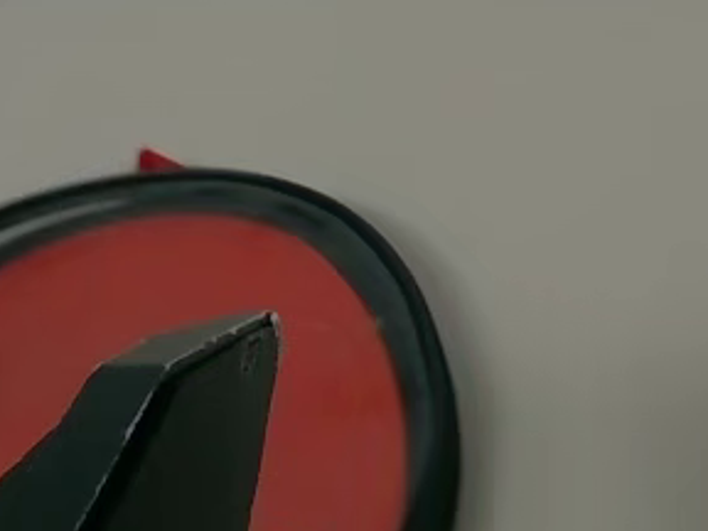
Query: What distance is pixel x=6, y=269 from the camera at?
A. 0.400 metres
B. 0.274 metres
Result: B
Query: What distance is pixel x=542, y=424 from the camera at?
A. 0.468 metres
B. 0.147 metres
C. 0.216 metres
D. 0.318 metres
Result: C
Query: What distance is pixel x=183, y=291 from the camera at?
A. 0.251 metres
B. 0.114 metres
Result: A
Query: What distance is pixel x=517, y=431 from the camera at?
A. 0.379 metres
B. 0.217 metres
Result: B
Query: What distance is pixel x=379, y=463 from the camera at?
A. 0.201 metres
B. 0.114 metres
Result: A
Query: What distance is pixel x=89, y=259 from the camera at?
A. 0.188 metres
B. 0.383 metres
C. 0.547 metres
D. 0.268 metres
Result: D
